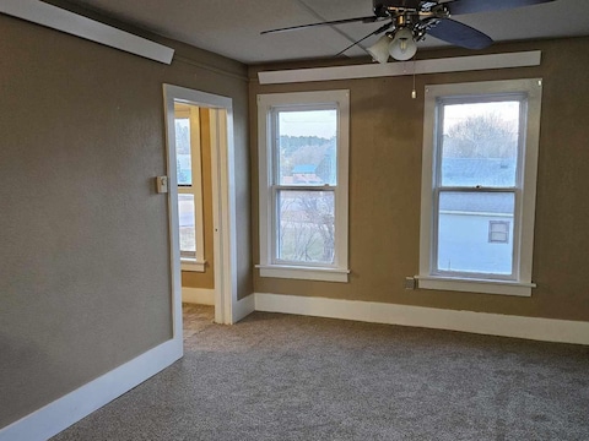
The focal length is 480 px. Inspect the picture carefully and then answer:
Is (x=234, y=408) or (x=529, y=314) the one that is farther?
(x=529, y=314)

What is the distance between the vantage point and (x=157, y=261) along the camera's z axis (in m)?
3.38

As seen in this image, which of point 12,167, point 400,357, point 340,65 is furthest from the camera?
point 340,65

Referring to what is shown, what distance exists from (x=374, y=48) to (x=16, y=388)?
248 cm

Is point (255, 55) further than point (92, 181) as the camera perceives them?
Yes

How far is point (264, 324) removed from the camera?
4324 mm

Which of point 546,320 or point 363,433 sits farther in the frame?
point 546,320

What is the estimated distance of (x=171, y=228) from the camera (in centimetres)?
346

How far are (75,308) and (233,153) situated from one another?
1950 mm

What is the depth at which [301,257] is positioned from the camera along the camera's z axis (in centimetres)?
458

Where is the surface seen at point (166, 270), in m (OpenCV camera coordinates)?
(-0.91, 0.35, 3.46)

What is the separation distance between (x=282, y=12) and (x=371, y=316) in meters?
2.69

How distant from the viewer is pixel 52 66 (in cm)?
257

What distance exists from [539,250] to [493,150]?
879mm

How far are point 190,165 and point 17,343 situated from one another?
8.57 feet

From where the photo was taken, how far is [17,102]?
240 centimetres

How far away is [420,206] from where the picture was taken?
4029 mm

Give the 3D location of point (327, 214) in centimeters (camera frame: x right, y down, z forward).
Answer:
(30, -5, 442)

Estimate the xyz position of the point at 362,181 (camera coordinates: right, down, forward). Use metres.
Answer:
(0.60, -0.34, 4.21)

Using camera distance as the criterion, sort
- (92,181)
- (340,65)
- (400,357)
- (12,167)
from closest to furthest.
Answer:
(12,167), (92,181), (400,357), (340,65)

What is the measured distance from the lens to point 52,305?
262 centimetres

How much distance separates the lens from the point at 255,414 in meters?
2.77

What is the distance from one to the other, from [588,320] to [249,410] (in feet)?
8.85
